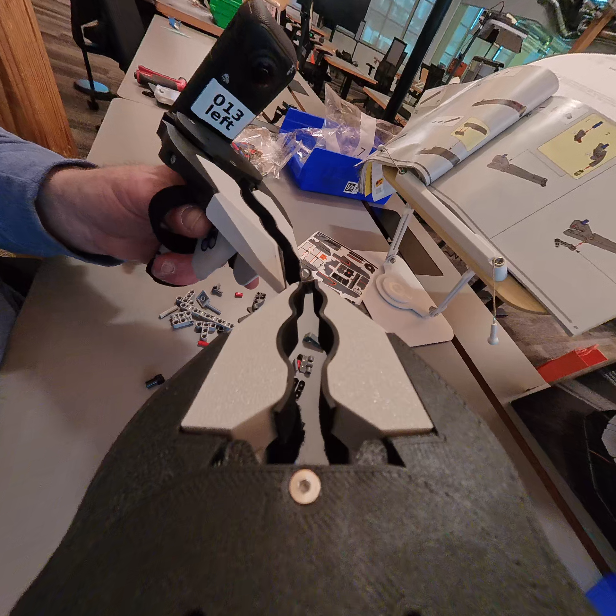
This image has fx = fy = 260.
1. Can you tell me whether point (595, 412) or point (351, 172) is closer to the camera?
point (595, 412)
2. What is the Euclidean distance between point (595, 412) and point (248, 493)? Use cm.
about 47.7 cm
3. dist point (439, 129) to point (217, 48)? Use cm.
about 32.8 cm
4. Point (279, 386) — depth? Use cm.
about 7.4 cm
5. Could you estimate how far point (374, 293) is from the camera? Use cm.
about 46.9 cm
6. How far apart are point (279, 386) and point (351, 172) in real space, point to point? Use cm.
about 65.3 cm
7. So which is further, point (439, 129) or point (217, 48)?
point (439, 129)
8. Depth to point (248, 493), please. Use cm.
about 4.8 cm
